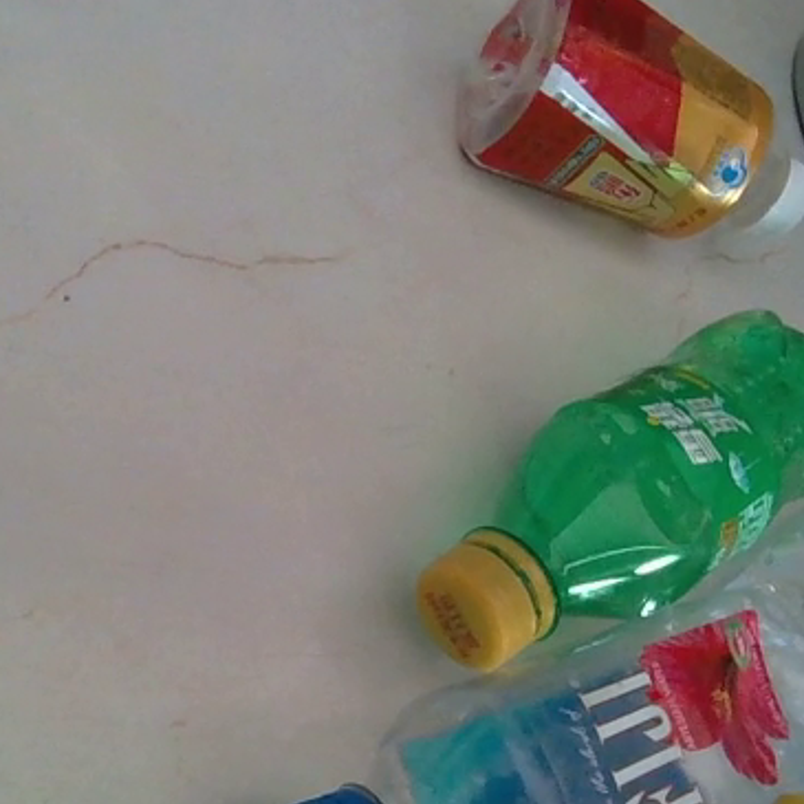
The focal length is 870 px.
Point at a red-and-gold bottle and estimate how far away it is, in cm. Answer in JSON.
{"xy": [626, 115], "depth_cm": 27.3}
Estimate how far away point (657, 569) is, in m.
0.217
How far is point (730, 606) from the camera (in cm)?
22.4
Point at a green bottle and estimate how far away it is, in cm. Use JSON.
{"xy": [659, 479], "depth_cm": 21.5}
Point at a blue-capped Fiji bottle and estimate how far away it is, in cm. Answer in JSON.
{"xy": [571, 798], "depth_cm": 17.6}
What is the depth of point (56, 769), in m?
0.187
